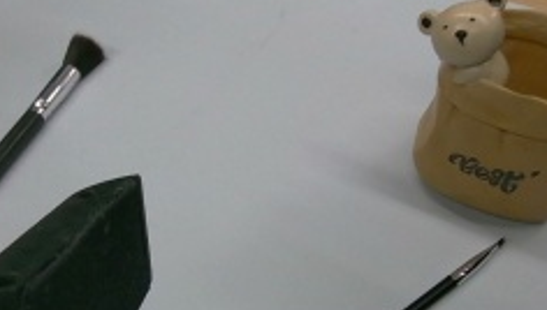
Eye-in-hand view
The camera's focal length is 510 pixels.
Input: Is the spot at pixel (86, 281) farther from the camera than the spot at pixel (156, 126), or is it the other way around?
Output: The spot at pixel (156, 126).
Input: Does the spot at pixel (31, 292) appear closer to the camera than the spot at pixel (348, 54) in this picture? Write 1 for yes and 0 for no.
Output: 1
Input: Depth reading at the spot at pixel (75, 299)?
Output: 7.2 centimetres.
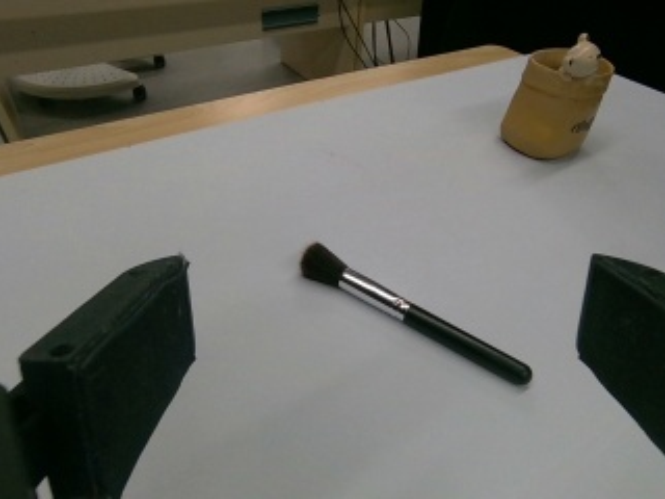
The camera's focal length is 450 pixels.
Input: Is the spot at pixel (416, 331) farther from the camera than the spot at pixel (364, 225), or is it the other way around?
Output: The spot at pixel (364, 225).
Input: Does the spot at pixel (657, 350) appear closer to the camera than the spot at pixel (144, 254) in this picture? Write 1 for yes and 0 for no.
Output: 1
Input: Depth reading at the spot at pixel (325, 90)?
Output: 54.6 centimetres.
